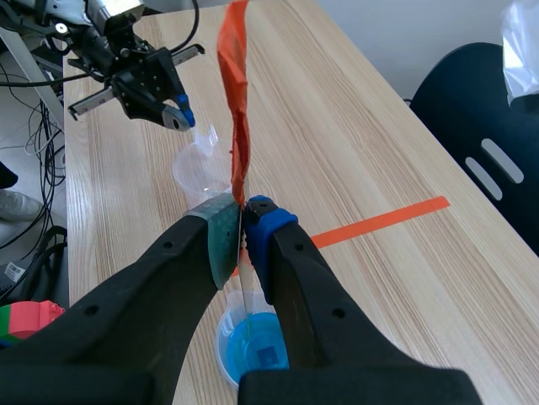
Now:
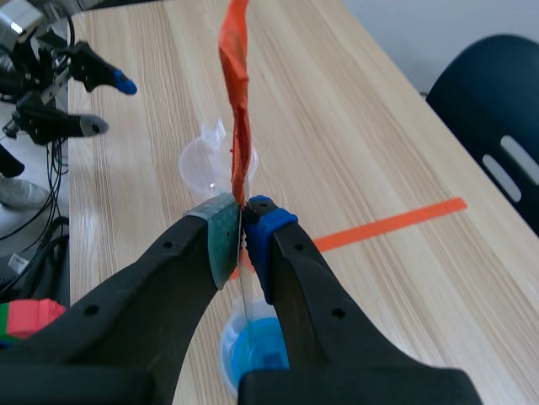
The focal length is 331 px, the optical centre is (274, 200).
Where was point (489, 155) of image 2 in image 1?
[471, 157]
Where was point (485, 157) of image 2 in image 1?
[467, 159]
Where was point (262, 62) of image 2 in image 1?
[252, 71]
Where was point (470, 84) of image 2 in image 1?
[450, 90]
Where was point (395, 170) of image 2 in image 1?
[381, 172]
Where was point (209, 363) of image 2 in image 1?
[205, 358]
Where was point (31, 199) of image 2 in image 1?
[24, 211]
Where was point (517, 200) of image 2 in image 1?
[499, 198]
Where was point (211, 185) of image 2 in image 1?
[205, 189]
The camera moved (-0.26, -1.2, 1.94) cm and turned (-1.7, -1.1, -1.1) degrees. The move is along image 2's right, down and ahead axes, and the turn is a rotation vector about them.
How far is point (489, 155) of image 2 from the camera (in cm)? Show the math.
Same point in image 1: (471, 157)
Lens distortion: small
With the camera's turn undone = (471, 157) rotated by (1.7, 1.1, 1.1) degrees = (481, 150)
Disparity in x = 481 − 489 = -8 px, too small to triangulate
Estimated depth ≈ 61.0 cm
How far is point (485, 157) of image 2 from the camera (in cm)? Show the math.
Same point in image 1: (467, 159)
Lens distortion: small
With the camera's turn undone = (467, 159) rotated by (1.7, 1.1, 1.1) degrees = (477, 152)
Disparity in x = 477 − 485 = -8 px, too small to triangulate
Estimated depth ≈ 62.1 cm
